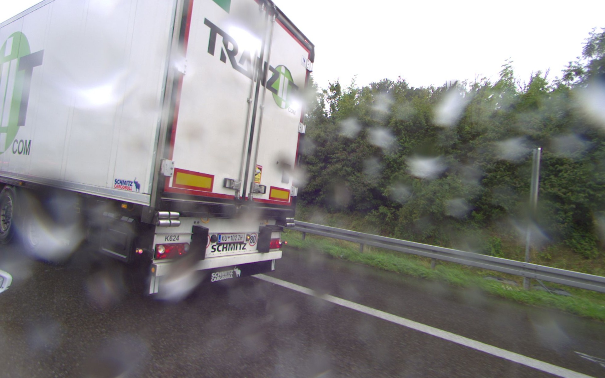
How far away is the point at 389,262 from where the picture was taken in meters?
8.33

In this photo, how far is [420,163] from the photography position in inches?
474

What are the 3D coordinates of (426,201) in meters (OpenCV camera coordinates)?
(4.41, 0.13, 11.19)

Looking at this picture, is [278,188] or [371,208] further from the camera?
[371,208]

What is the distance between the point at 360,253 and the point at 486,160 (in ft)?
20.2

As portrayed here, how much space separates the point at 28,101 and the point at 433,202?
10.9 meters

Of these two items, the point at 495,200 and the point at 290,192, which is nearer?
the point at 290,192

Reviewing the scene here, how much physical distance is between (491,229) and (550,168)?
2.66m

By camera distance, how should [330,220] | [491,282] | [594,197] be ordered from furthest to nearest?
[330,220] > [594,197] > [491,282]

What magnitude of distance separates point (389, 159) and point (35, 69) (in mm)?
10575

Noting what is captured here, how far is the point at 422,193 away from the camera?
10.7 metres

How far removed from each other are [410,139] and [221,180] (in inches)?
408

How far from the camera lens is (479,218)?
11324 millimetres

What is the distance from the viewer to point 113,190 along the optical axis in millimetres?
3590

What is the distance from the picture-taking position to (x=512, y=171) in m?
11.0

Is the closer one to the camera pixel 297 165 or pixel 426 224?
pixel 297 165

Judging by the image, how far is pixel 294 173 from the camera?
202 inches

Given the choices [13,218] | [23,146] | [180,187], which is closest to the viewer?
[180,187]

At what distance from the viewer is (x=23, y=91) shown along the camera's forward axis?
510cm

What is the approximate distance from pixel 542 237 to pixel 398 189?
5097mm

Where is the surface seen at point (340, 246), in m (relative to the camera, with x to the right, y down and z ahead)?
(1.14, 1.47, 9.73)

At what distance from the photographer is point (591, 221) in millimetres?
9500

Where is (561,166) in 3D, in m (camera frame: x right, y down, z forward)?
(8.36, -0.98, 10.11)
